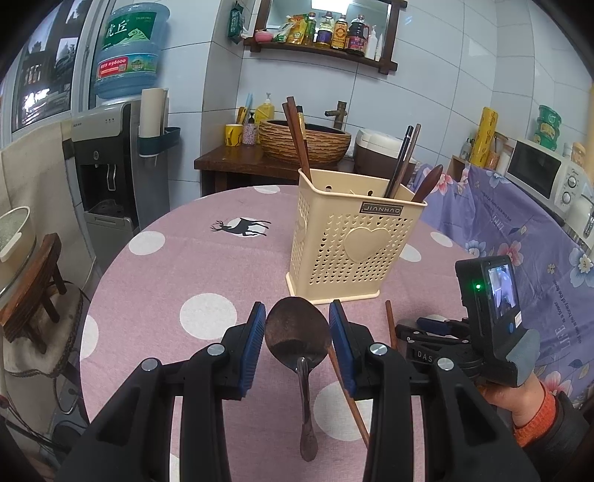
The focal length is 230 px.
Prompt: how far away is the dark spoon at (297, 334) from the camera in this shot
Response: 10.7 centimeters

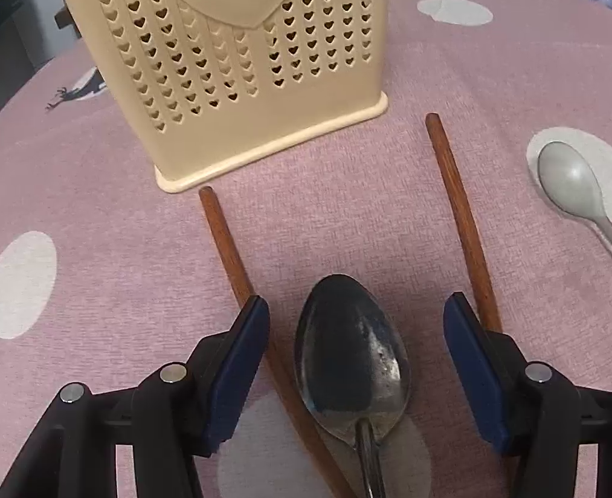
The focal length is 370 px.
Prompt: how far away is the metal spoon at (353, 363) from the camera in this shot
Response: 11.0 centimeters

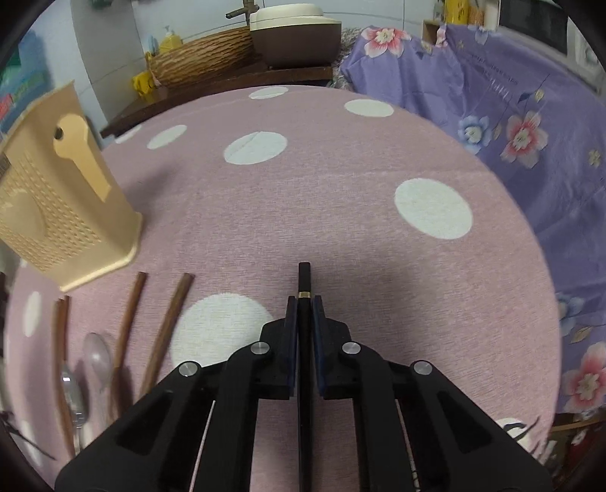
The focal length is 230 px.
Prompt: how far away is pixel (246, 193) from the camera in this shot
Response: 19.1 centimeters

